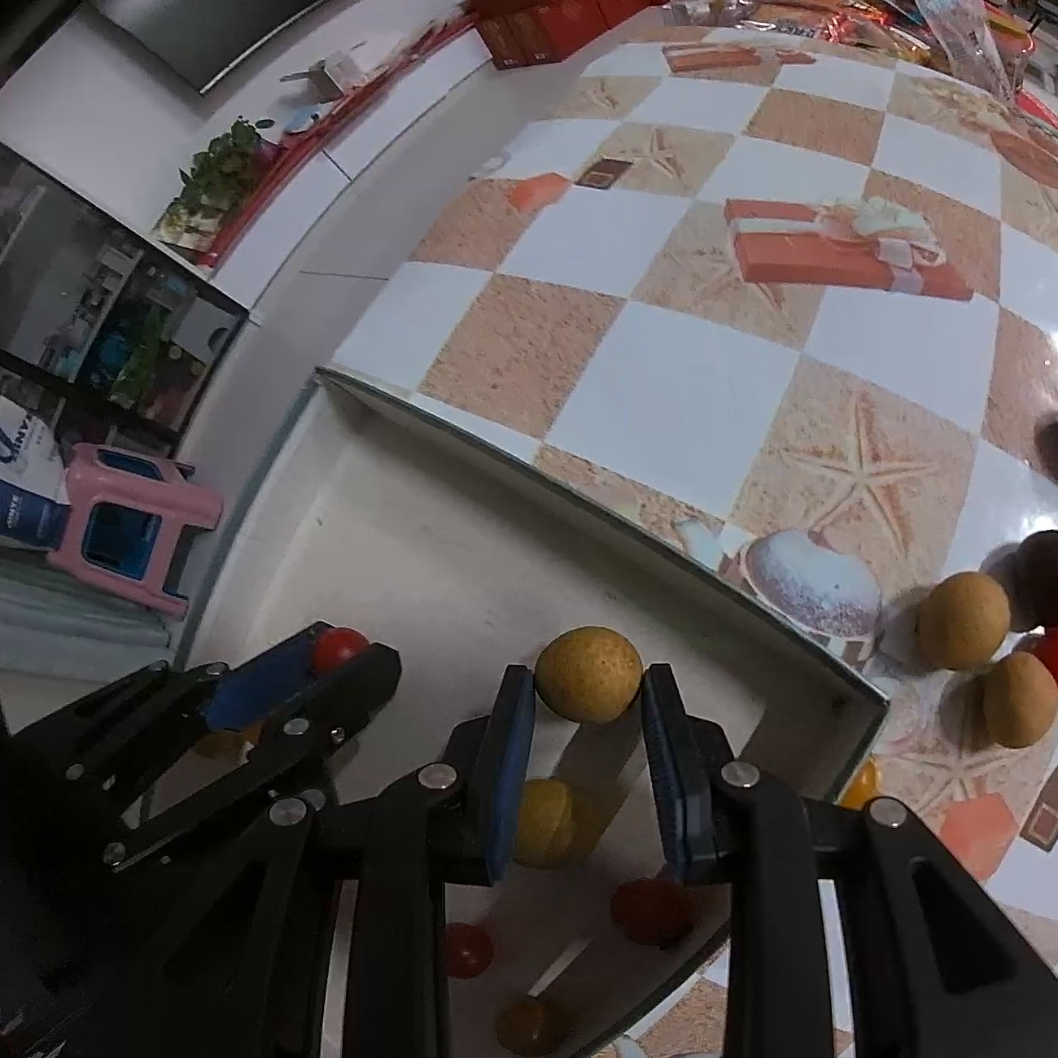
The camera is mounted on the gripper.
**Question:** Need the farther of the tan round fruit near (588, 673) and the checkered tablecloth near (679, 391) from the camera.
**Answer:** The more distant is the checkered tablecloth.

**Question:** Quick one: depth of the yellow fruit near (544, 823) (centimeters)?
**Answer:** Depth: 11.2 cm.

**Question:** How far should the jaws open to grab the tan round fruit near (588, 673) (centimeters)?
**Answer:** Something like 2.6 cm.

